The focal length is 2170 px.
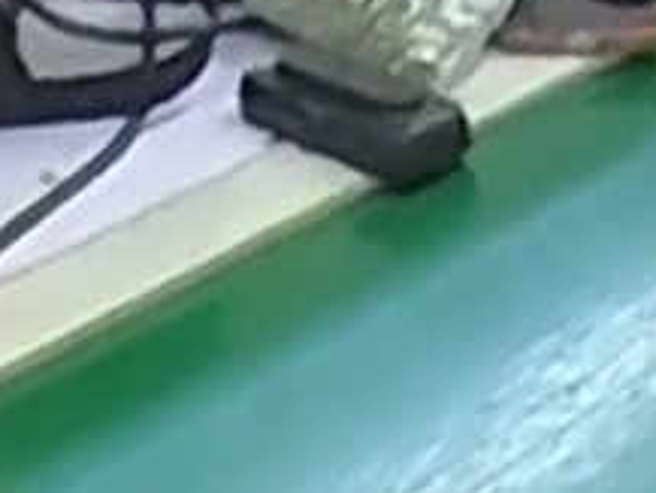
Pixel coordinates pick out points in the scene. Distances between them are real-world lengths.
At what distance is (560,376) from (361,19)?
272mm

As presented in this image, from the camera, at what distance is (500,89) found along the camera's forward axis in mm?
1009

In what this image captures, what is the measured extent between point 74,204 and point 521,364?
0.813 feet

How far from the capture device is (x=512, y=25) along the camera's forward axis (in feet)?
3.29

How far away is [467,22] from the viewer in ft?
3.19

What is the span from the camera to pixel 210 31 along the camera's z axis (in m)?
1.00

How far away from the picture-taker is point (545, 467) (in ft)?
2.30

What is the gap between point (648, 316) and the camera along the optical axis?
30.83 inches

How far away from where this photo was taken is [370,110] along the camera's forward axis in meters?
0.89

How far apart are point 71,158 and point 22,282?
0.186 feet

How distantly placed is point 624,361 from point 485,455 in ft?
0.22

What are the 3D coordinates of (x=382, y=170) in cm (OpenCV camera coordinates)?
(2.2, -3.1, 88.0)

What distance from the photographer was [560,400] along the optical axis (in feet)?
2.42

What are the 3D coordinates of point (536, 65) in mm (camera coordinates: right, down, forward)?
(96, -84, 998)

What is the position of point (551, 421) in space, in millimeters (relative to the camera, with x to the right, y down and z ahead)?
(75, 59, 728)

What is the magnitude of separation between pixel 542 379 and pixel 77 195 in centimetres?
26.2

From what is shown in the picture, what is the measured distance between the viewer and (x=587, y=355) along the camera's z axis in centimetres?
76.0
